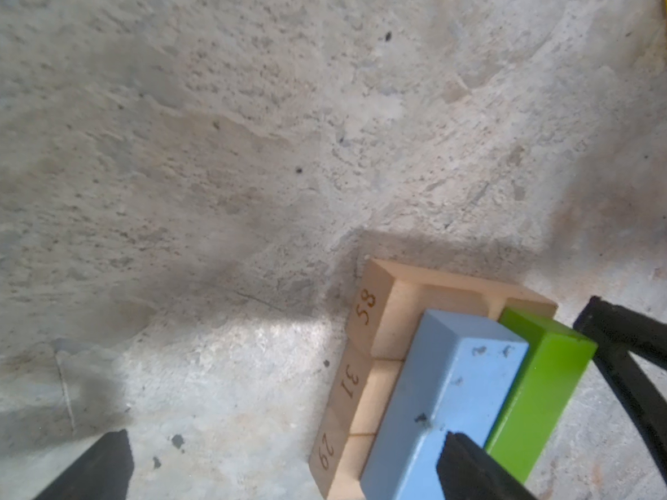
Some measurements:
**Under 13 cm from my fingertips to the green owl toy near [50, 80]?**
I can't see the green owl toy here.

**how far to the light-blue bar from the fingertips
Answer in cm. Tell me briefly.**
Something like 4.6 cm.

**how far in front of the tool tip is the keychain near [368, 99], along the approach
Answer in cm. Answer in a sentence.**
No keychain in view, so I can't say.

